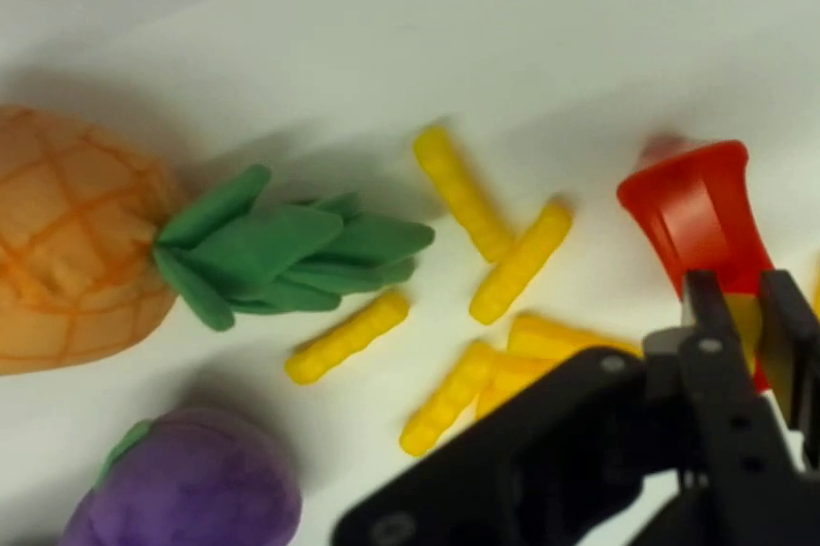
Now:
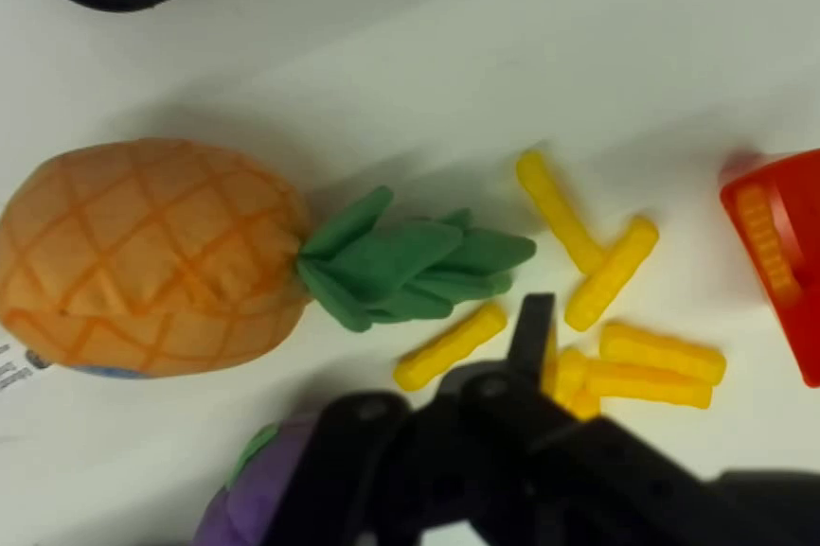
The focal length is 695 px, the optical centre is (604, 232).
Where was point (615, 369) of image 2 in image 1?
[524, 364]
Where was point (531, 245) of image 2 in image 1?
[429, 232]
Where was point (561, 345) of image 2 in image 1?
[466, 339]
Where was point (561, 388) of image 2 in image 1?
[465, 383]
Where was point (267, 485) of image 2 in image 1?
[132, 490]
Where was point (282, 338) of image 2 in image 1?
[149, 330]
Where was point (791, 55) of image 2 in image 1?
[719, 28]
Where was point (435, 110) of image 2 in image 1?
[325, 79]
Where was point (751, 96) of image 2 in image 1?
[675, 72]
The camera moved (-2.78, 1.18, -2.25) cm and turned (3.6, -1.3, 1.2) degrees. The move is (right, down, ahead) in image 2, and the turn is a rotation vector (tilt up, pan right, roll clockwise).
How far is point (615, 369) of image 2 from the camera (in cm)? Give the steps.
In image 1: (524, 364)
Lens distortion: small
Corrected for the turn = (524, 364) rotated by (-3.6, 1.3, -1.2) degrees = (542, 411)
Disparity in x = 542 − 615 = -73 px
Pixels from centre = 542 − 604 = -62 px
Depth = (focal length × move right − pixels from centre × move ahead) / disparity = (695 × (-2.78) − (-62) × (-2.25)) / (-73) = (-1932.1 − 139.5) / (-73) = -2071.6 / (-73) = 28.4 cm
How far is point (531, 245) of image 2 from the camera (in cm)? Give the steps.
In image 1: (429, 232)
Lens distortion: small
Corrected for the turn = (429, 232) rotated by (-3.6, 1.3, -1.2) degrees = (446, 279)
Disparity in x = 446 − 531 = -85 px
Pixels from centre = 446 − 604 = -158 px
Depth = (focal length × move right − pixels from centre × move ahead) / disparity = (695 × (-2.78) − (-158) × (-2.25)) / (-85) = (-1932.1 − 355.5) / (-85) = -2287.6 / (-85) = 26.9 cm
